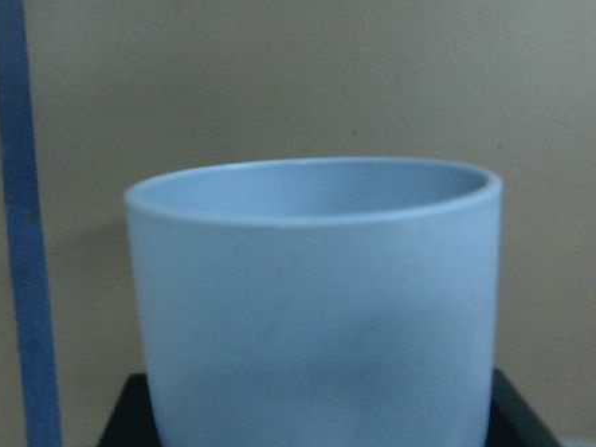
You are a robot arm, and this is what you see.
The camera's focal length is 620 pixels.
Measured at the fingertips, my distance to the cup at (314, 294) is 5.5cm.
